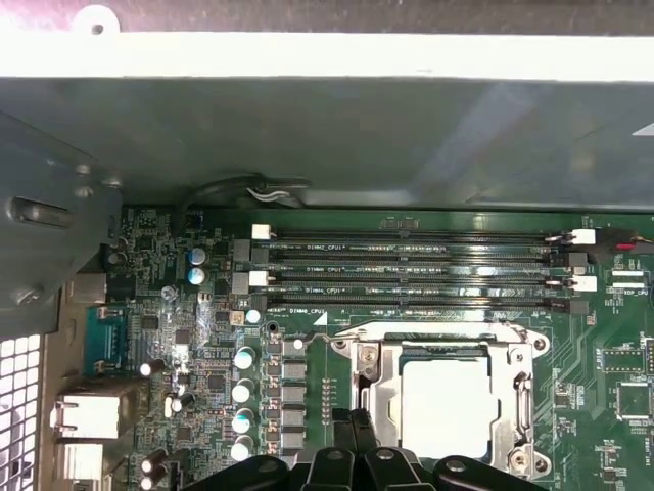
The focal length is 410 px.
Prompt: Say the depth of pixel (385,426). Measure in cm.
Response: 18.1 centimetres.

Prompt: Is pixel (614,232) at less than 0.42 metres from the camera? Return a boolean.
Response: true

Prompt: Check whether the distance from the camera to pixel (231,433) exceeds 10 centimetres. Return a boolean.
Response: true

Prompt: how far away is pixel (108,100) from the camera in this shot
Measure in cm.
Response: Roughly 8.4 centimetres from the viewpoint.

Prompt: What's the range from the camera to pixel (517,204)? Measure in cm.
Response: 18.3 centimetres or so.

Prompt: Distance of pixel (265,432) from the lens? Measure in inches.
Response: Depth: 7.4 inches.

